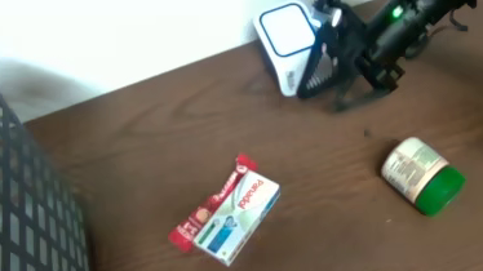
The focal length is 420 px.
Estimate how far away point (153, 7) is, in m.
0.63
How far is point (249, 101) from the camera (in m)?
0.67
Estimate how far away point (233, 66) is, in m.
0.71
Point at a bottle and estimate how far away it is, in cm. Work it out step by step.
Position in the image: (417, 172)
Edges: (394, 150), (450, 200)
Apparent size = √((450 - 394)² + (200 - 150)²) = 75 px
Physical size ≈ 9.0 cm
Depth = focal length · physical size / apparent size = 420 · 9.0 / 75 = 50.4 cm
